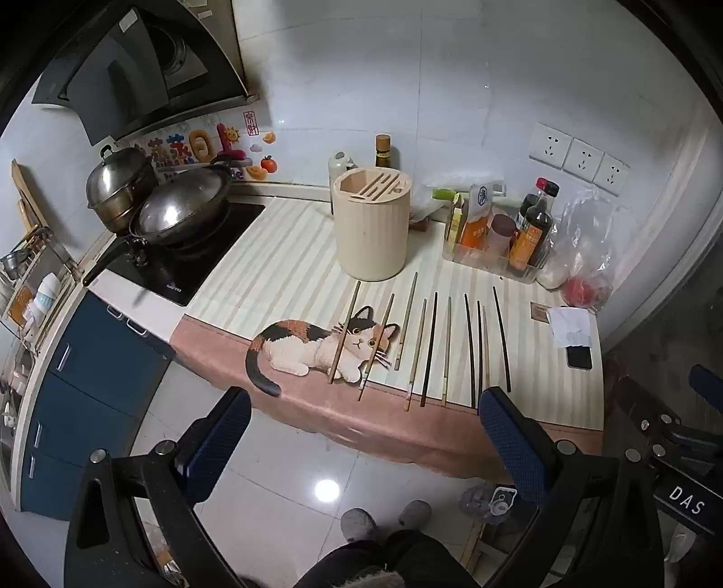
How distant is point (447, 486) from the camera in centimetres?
93.2

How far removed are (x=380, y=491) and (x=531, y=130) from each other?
4.112 ft

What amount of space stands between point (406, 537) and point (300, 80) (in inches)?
52.78

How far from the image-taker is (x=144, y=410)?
3.448ft

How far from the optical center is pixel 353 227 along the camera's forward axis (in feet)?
1.536

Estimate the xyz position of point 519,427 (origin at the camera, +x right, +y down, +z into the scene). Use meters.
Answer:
(0.053, 0.041, 0.078)

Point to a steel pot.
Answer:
(120, 180)

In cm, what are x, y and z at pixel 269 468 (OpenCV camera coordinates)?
(-40.8, 69.1, 99.1)

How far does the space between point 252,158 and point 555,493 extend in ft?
2.965

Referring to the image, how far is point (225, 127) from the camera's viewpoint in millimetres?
621

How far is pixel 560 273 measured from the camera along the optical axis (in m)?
0.499

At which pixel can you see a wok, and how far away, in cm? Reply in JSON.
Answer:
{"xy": [180, 210], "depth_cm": 55.9}

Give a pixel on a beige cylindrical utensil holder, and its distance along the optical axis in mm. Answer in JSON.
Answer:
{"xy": [371, 225], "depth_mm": 458}

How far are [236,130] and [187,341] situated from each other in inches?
23.61

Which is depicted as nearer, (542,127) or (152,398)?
(542,127)

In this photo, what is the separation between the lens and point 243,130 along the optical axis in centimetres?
62.0

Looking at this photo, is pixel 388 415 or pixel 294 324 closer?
pixel 388 415

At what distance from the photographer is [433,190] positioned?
0.549 metres

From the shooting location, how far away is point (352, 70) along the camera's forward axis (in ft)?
1.413

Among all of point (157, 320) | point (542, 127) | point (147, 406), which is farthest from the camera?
point (147, 406)
